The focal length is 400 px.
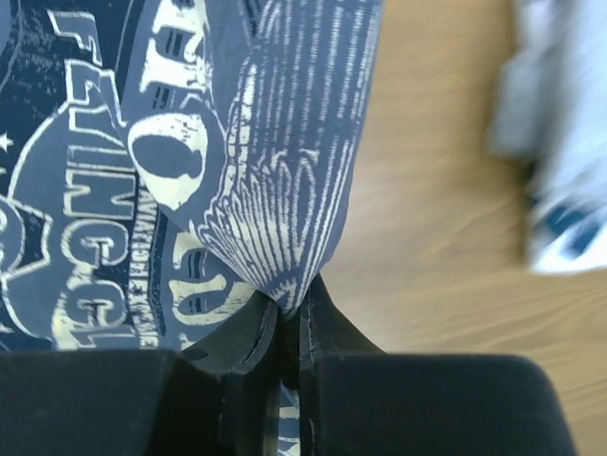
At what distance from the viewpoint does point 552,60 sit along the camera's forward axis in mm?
177

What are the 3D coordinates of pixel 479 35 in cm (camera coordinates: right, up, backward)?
(9.5, 10.4, -21.1)

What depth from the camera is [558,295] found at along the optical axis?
229 mm

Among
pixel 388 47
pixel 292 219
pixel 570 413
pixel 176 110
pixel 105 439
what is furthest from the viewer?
pixel 570 413

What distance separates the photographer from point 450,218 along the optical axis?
0.21m

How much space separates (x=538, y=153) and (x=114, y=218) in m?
0.19

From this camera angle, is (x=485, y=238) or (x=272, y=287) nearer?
(x=272, y=287)

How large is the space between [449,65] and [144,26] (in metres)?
0.15

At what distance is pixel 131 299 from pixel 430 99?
0.17m

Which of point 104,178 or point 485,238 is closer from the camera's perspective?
point 104,178

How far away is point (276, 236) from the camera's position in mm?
111

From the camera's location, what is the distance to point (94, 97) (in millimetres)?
145

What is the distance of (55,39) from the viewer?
0.468ft

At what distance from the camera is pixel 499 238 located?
219mm

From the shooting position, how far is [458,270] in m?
0.21

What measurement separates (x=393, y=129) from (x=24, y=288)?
0.583 feet

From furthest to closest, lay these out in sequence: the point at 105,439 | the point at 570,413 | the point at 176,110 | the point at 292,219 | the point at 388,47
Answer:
the point at 570,413 > the point at 388,47 > the point at 176,110 > the point at 292,219 > the point at 105,439

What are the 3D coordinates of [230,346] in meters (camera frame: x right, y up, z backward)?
(-0.014, -0.024, -0.079)

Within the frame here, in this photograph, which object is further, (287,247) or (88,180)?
(88,180)

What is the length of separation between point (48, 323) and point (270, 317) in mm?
107

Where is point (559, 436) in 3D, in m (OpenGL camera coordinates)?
(0.020, -0.016, -0.030)

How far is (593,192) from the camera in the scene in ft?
0.59

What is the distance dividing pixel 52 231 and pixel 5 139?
3.6 centimetres
